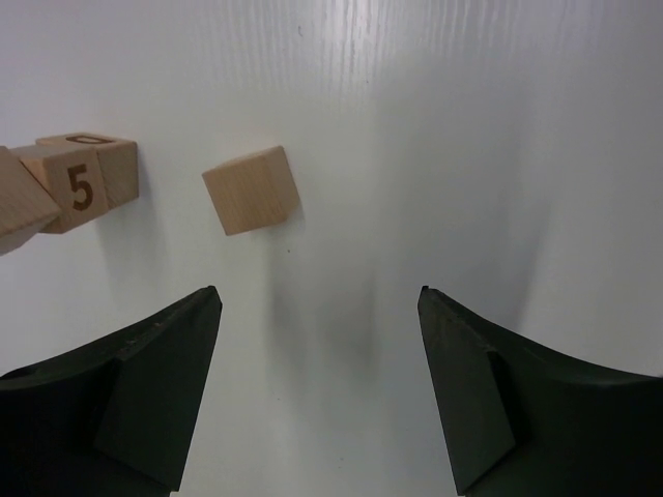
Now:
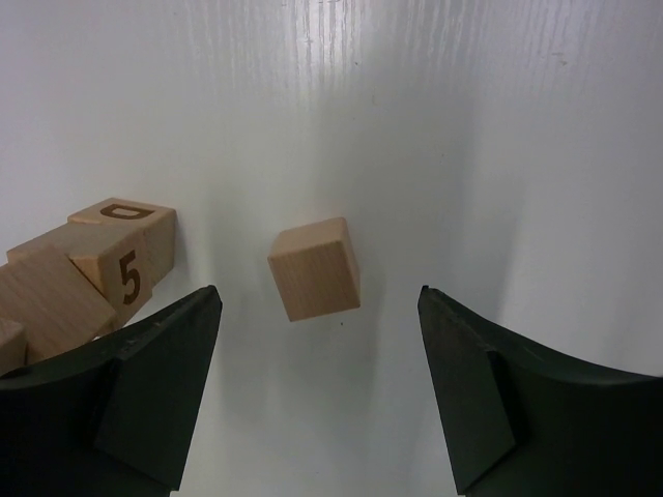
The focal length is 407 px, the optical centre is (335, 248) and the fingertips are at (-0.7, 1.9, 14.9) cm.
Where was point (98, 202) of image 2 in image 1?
[68, 133]
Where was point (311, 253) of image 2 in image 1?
[238, 168]
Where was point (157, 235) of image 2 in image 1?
[114, 160]
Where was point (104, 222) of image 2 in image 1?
[64, 144]
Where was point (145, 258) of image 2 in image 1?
[99, 175]
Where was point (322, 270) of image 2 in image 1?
[249, 184]
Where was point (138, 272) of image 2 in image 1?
[90, 186]
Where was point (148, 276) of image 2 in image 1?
[103, 193]
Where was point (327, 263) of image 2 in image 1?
[253, 178]
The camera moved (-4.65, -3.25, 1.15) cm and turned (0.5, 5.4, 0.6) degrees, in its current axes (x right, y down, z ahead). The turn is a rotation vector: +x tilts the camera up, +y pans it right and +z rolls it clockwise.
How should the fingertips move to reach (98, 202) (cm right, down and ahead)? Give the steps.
Same point in image 1: (68, 133)
Lens distortion: small
Corrected for the turn = (68, 133) rotated by (-0.5, -5.4, -0.6) degrees = (9, 132)
Shift in x = 9 − 98 = -89 px
Pixels from centre = 9 − 335 = -326 px
Depth = (focal length × move right − pixels from centre × move ahead) / shift = (407 × (-4.65) − (-326) × 1.15) / (-89) = (-1892.55 − (-374.9)) / (-89) = -1517.65 / (-89) = 17.1 cm
Right of the camera = (x − centre x) × depth / focal length = (98 − 335) × 17.1 / 407 = -10.0 cm
Down from the camera = (y − centre y) × depth / focal length = (202 − 248) × 17.1 / 407 = -1.9 cm
Offset = (right, down, depth) − fingertips = (-10.0, -1.9, 17.1) − (-0.7, 1.9, 14.9) = (-9.3, -3.8, 2.2) cm
If I closed now, would that point be between the fingertips? no
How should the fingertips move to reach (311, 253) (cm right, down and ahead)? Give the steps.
Same point in image 1: (238, 168)
Lens distortion: small
Corrected for the turn = (238, 168) rotated by (-0.5, -5.4, -0.6) degrees = (196, 171)
Shift in x = 196 − 311 = -115 px
Pixels from centre = 196 − 335 = -139 px
Depth = (focal length × move right − pixels from centre × move ahead) / shift = (407 × (-4.65) − (-139) × 1.15) / (-115) = (-1892.55 − (-159.85)) / (-115) = -1732.7 / (-115) = 15.1 cm
Right of the camera = (x − centre x) × depth / focal length = (311 − 335) × 15.1 / 407 = -0.9 cm
Down from the camera = (y − centre y) × depth / focal length = (253 − 248) × 15.1 / 407 = 0.2 cm
Offset = (right, down, depth) − fingertips = (-0.9, 0.2, 15.1) − (-0.7, 1.9, 14.9) = (-0.2, -1.7, 0.2) cm
If I closed now, would that point be between the fingertips? maybe
